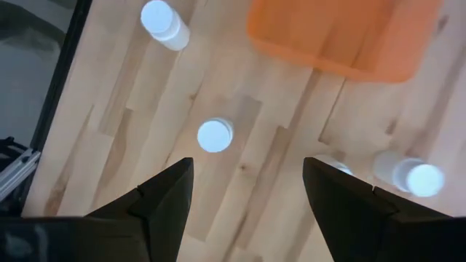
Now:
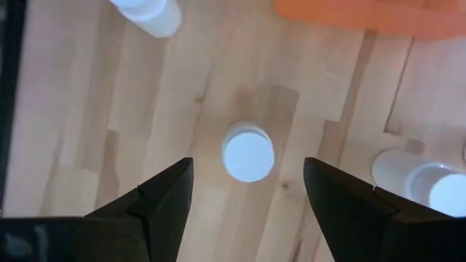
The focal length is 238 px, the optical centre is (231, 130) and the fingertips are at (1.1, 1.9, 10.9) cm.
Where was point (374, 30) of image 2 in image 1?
[319, 68]
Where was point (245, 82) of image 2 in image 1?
[226, 90]
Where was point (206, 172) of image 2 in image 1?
[188, 148]
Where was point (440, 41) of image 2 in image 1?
[364, 83]
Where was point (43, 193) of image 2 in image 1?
[72, 147]
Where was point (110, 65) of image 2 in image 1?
[135, 64]
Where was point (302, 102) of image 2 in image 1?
[263, 111]
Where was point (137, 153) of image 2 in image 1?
[143, 127]
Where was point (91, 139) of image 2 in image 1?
[112, 112]
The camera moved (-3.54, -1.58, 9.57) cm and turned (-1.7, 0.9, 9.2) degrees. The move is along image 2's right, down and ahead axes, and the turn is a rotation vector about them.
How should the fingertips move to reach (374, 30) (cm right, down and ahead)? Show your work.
Match in image 1: (319, 68)
Lens distortion: small
Without the rotation = (319, 68) rotated by (1.7, -0.9, -9.2) degrees = (304, 48)
Parallax in x = 304 - 374 = -70 px
Pixels from centre = 304 - 231 = 73 px
Depth = (focal length × move right - pixels from centre × move ahead) / parallax = (238 × (-3.54) - 73 × 9.57) / (-70) = (-842.52 - 698.61) / (-70) = -1541.13 / (-70) = 22.0 cm
Right of the camera ≈ 13.4 cm
Down from the camera ≈ -9.3 cm
Offset = (right, down, depth) - fingertips = (13.4, -9.3, 22.0) - (1.1, 1.9, 10.9) = (12.3, -11.2, 11.1) cm
Would the fingertips close on that exact spot? no
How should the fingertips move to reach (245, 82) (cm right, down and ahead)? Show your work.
Match in image 1: (226, 90)
Lens distortion: small
Without the rotation = (226, 90) rotated by (1.7, -0.9, -9.2) degrees = (215, 84)
Parallax in x = 215 - 245 = -30 px
Pixels from centre = 215 - 231 = -16 px
Depth = (focal length × move right - pixels from centre × move ahead) / parallax = (238 × (-3.54) - (-16) × 9.57) / (-30) = (-842.52 - (-153.12)) / (-30) = -689.4 / (-30) = 23.0 cm
Right of the camera = (x - centre x) × depth / focal length = (245 - 231) × 23.0 / 238 = 1.4 cm
Down from the camera = (y - centre y) × depth / focal length = (82 - 130) × 23.0 / 238 = -4.6 cm
Offset = (right, down, depth) - fingertips = (1.4, -4.6, 23.0) - (1.1, 1.9, 10.9) = (0.3, -6.5, 12.1) cm
Would the fingertips close on that exact spot? no
